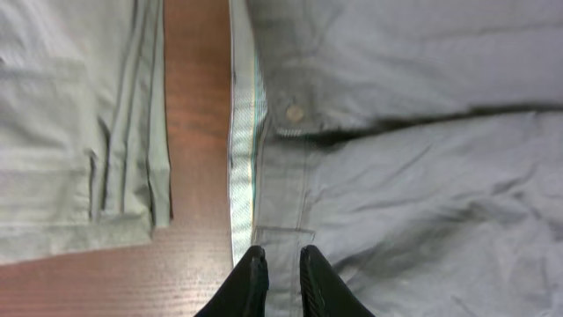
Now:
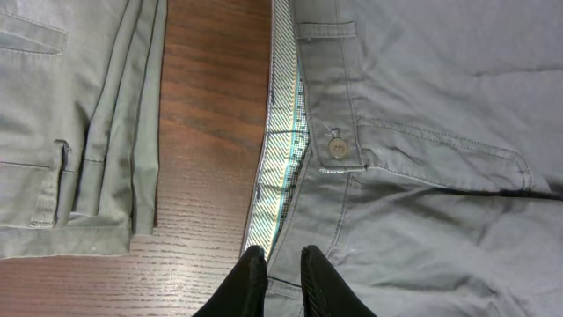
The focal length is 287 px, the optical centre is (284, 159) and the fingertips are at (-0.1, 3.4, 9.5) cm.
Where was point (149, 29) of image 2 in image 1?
[151, 54]
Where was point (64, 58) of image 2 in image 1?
[86, 84]
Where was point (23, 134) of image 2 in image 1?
[58, 149]
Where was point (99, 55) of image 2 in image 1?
[113, 78]
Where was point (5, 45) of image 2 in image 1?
[40, 79]
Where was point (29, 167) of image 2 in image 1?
[65, 175]
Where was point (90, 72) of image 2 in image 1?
[107, 93]
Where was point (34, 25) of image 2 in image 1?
[60, 60]
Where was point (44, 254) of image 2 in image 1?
[82, 249]
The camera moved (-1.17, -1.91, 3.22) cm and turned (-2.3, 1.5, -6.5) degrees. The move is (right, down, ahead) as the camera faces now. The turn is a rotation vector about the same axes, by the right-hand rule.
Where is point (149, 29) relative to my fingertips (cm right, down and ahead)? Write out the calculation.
Same point in image 1: (151, 54)
Lens distortion: small
Without the rotation = (151, 54) rotated by (2.3, -1.5, 6.5) degrees = (153, 24)
Shift in y = 24 - 29 = -5 px, too small to triangulate
Depth by eye ~ 19.0 cm
Right of the camera = (x - centre x) * depth / focal length = (149 - 284) * 19.0 / 287 = -8.9 cm
Down from the camera = (y - centre y) * depth / focal length = (29 - 159) * 19.0 / 287 = -8.6 cm
From the fingertips = (right, down, depth) - fingertips = (-8.9, -8.6, 19.0) - (-0.1, 3.4, 9.5) = (-8.8, -12.0, 9.5) cm
Would closing now pinch that exact spot? no
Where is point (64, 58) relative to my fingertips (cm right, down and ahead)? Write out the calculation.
Same point in image 1: (86, 84)
Lens distortion: small
Without the rotation = (86, 84) rotated by (2.3, -1.5, 6.5) degrees = (83, 47)
Shift in x = 83 - 64 = 19 px
Pixels from centre = 83 - 284 = -201 px
Depth = (focal length * move right - pixels from centre * move ahead) / shift = (287 * (-1.17) - (-201) * 3.22) / 19 = (-335.79 - (-647.22)) / 19 = 311.43 / 19 = 16.4 cm
Right of the camera ~ -12.8 cm
Down from the camera ~ -5.8 cm
From the fingertips = (right, down, depth) - fingertips = (-12.8, -5.8, 16.4) - (-0.1, 3.4, 9.5) = (-12.7, -9.2, 6.9) cm
Would closing now pinch that exact spot? no
